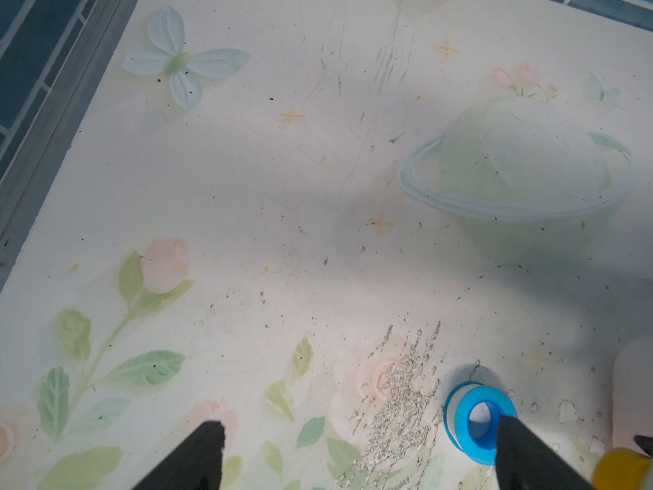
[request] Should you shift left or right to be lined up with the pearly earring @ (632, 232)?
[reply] can't see any pearly earring
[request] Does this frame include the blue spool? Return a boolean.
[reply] true
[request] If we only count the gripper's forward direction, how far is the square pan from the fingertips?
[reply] not in this picture
